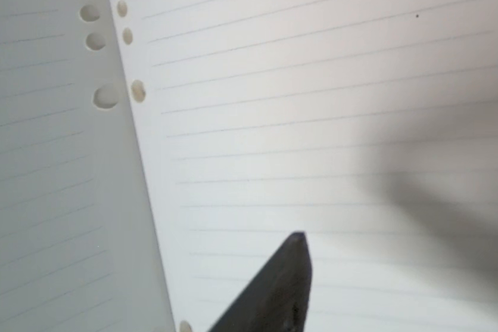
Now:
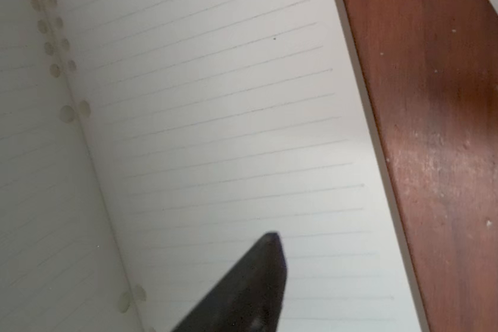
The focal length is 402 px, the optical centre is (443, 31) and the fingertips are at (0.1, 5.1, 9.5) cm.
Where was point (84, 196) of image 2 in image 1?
[128, 198]
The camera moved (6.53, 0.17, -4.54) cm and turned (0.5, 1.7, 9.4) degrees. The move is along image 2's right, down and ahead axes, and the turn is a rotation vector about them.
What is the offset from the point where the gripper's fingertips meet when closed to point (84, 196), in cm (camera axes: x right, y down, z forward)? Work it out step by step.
In image 1: (128, 198)
Lens distortion: small
With the camera's turn undone = (128, 198) rotated by (-0.5, -1.7, -9.4) degrees = (140, 258)
Disparity in y = 258 - 196 = 62 px
Pixels from centre = 258 - 31 = 227 px
Depth = (focal length * move down - pixels from centre * move ahead) / disparity = (402 * 0.17 - 227 * (-4.54)) / 62 = (68.34 - (-1030.58)) / 62 = 1098.92 / 62 = 17.7 cm
Right of the camera ≈ -15.9 cm
Down from the camera ≈ 6.8 cm
From the fingertips = (right, down, depth) - fingertips = (-15.9, 6.8, 17.7) - (0.1, 5.1, 9.5) = (-16.0, 1.7, 8.2) cm
Between the fingers? no
